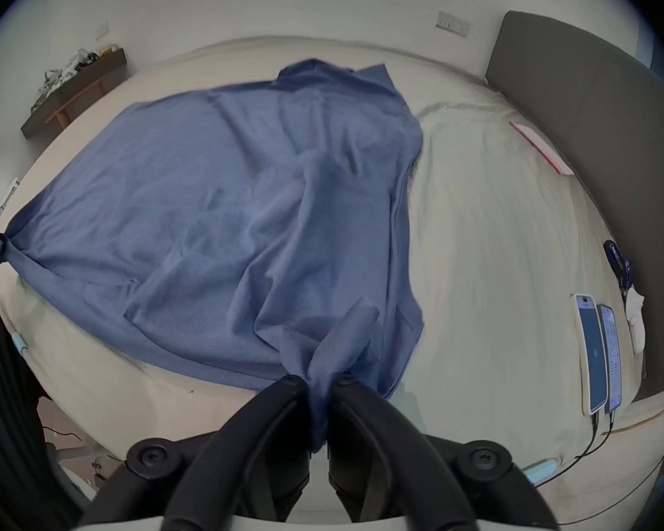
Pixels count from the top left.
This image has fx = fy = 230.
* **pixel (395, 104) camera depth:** 31.2 cm
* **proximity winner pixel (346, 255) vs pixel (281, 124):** pixel (346, 255)
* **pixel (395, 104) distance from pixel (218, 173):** 29.9 cm
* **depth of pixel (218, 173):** 21.3 cm
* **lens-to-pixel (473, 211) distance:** 21.8 cm
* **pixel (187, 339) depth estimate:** 14.1 cm
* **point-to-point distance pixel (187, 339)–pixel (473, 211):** 29.6 cm
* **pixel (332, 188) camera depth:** 20.1 cm
